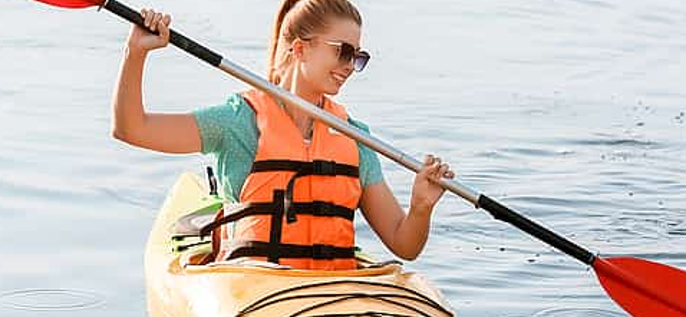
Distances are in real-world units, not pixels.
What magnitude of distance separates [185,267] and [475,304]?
1972 mm

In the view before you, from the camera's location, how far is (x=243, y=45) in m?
20.5

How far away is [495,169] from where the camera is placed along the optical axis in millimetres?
15324

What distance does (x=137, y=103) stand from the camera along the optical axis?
864 centimetres

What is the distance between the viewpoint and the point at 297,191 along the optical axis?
9.12 m

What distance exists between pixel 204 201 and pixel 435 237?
90.0 inches

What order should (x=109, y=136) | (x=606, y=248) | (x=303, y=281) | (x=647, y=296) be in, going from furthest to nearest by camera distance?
1. (x=109, y=136)
2. (x=606, y=248)
3. (x=647, y=296)
4. (x=303, y=281)

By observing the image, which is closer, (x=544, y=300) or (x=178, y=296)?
(x=178, y=296)

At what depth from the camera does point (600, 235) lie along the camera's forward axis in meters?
13.3

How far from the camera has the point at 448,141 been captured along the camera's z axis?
1651 centimetres

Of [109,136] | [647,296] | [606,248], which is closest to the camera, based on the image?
[647,296]

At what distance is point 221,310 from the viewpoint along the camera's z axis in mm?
8784

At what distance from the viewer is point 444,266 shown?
12192 millimetres

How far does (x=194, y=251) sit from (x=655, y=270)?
1437 mm

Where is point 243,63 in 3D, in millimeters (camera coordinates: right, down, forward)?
(-559, -531, 19574)

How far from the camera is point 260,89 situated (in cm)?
900

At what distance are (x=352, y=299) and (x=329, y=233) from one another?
28.4 inches

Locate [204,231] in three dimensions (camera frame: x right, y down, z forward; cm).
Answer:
(-39, 20, 972)

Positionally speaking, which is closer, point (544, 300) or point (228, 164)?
point (228, 164)

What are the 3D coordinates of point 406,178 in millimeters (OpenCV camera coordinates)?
(272, 86, 14896)

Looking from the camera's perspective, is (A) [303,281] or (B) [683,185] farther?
(B) [683,185]

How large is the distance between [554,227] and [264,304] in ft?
16.7

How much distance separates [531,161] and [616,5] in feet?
33.5
